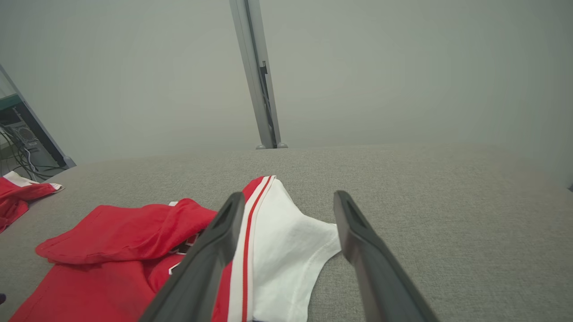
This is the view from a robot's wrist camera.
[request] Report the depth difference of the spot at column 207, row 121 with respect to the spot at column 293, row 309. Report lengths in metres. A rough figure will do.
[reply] about 0.59m
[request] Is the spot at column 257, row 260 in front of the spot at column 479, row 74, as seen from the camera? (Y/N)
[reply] Y
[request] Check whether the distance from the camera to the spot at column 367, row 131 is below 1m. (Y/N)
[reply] Y
